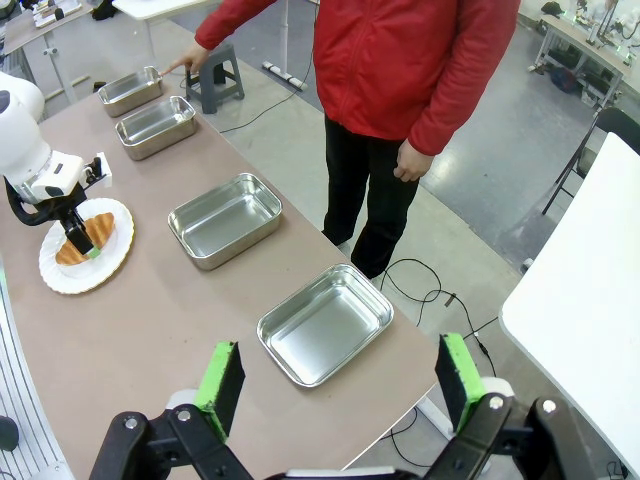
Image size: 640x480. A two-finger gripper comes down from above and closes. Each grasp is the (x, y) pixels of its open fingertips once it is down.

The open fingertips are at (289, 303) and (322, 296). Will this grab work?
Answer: No

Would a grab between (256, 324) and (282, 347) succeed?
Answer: No

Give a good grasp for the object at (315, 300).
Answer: [[296, 286], [323, 308]]

